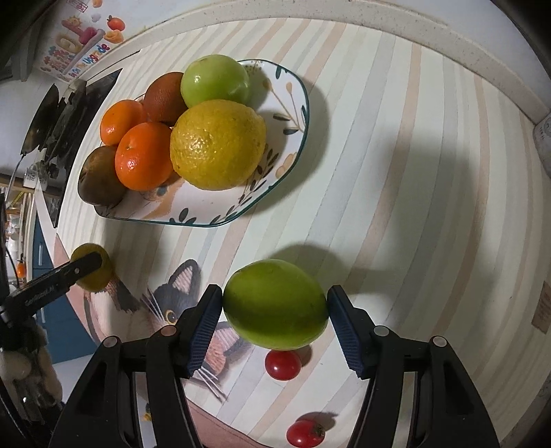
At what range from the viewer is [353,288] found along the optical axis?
0.14 metres

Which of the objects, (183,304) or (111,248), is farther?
(111,248)

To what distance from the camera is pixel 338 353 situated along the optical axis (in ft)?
0.44

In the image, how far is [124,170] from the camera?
138mm

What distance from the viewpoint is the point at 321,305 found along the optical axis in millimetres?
102

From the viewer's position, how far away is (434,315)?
11.6cm

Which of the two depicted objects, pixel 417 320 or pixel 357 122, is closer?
pixel 417 320

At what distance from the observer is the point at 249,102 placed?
0.516ft

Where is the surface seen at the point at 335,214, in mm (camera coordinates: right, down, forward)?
(42, -14, 143)

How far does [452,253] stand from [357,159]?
102 millimetres

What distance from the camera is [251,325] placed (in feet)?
0.32

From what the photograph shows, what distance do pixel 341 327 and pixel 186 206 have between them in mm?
137

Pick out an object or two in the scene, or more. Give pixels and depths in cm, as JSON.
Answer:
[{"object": "cat-print mat", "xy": [179, 293], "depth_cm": 17.2}, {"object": "yellow lemon", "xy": [217, 144], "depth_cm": 10.6}, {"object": "green apple", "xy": [214, 81], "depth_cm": 11.5}, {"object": "floral plate", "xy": [288, 103], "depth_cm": 13.9}, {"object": "green fruit", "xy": [276, 306], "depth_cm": 9.5}]

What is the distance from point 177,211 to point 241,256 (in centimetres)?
6.3

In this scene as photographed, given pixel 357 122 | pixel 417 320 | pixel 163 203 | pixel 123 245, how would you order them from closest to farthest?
pixel 417 320
pixel 357 122
pixel 163 203
pixel 123 245

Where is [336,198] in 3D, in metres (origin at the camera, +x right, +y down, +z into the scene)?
(0.044, -0.025, 0.143)

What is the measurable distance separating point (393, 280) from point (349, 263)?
0.114 ft

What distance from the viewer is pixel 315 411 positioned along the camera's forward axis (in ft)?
0.43
